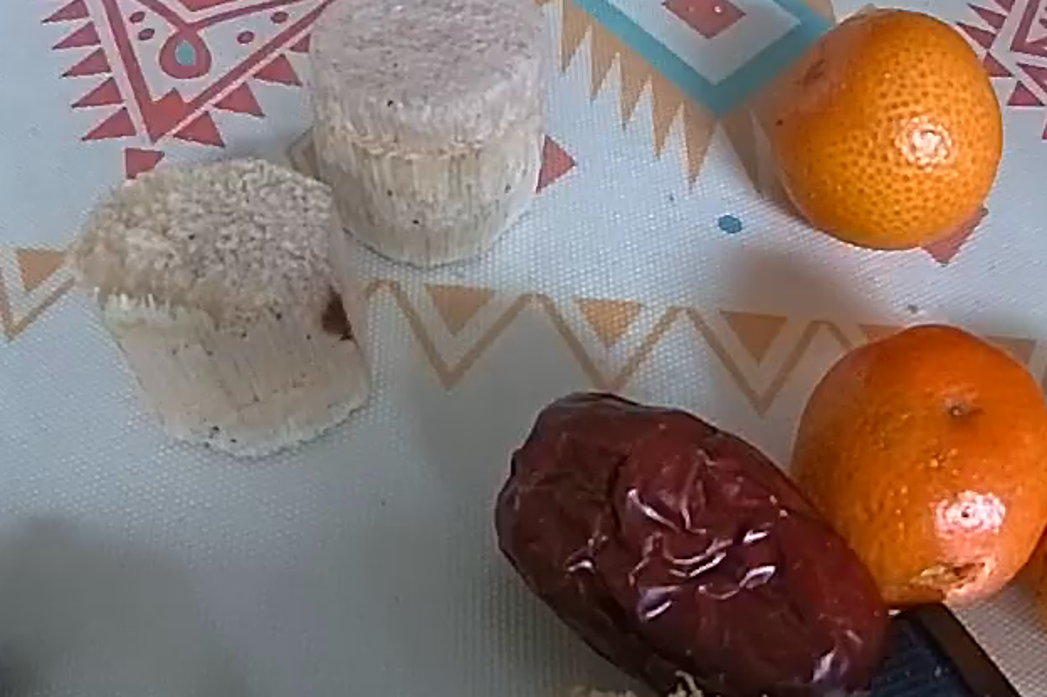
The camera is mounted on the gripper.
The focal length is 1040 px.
Input: Horizontal direction for moving the orange at <926, 449> to the big date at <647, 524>? (left/right)
Output: left
Input: Is the big date under 4.7 centimeters across? Yes or no?
Output: yes
